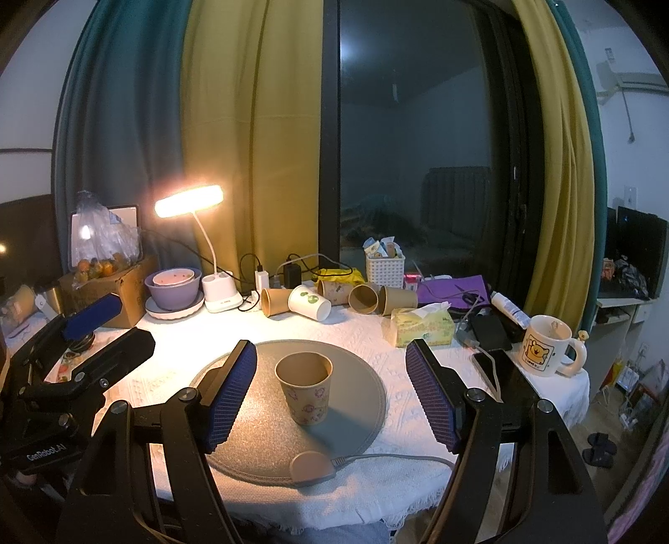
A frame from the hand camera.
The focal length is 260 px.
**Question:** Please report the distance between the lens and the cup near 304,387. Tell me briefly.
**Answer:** Around 26.7 cm.

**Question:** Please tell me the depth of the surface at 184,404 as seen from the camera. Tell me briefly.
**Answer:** Around 6.4 cm.

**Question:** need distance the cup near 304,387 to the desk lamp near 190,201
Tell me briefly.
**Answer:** Somewhere around 43.0 cm.

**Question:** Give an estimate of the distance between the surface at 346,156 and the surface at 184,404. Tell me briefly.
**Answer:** roughly 78.0 cm

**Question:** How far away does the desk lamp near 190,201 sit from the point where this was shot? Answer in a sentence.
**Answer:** It's roughly 46.5 cm from the lens.

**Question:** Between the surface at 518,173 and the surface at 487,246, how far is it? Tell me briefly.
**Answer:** 38.2 cm

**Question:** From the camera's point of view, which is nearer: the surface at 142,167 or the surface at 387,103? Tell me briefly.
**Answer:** The surface at 142,167, it seems.

